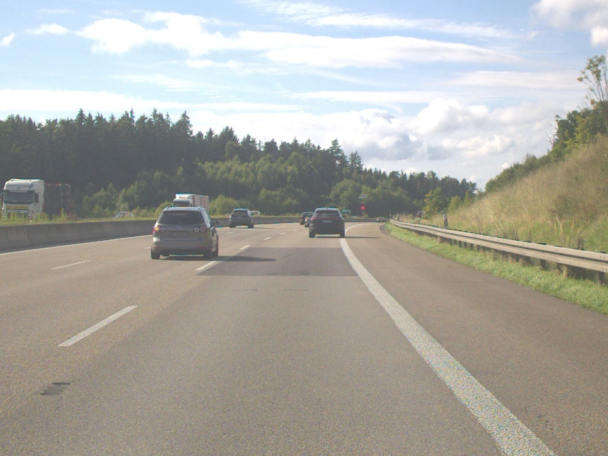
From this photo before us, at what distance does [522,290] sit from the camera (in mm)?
25107

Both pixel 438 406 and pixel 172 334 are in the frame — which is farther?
pixel 172 334

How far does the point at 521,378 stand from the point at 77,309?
30.2ft

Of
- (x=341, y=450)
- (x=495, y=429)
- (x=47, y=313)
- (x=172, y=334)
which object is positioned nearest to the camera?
(x=341, y=450)

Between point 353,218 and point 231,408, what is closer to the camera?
point 231,408

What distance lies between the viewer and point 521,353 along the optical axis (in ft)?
47.2

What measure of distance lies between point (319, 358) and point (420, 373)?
1.51 m

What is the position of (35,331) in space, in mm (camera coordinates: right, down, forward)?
(-3317, 1265, 16701)

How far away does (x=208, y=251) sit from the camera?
1462 inches

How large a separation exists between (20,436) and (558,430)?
145 inches

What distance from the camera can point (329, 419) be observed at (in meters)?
9.81

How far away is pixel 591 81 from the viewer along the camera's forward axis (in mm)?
62541

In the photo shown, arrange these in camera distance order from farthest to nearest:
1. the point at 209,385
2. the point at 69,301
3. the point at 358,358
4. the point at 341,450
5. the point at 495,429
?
the point at 69,301, the point at 358,358, the point at 209,385, the point at 495,429, the point at 341,450

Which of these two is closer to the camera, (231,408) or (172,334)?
(231,408)

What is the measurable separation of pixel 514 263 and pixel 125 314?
49.8 feet

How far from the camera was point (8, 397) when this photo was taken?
10841 millimetres

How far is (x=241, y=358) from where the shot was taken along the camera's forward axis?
13699mm

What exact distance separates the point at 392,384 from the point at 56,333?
5.86 meters

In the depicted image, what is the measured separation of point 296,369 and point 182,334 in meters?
3.85

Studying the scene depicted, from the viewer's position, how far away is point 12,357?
542 inches

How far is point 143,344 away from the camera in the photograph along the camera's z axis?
1508 centimetres

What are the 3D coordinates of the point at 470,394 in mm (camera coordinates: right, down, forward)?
(1360, 1353, 11047)

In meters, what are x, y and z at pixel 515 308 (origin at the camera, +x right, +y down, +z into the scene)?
(3.22, 1.22, 20.51)
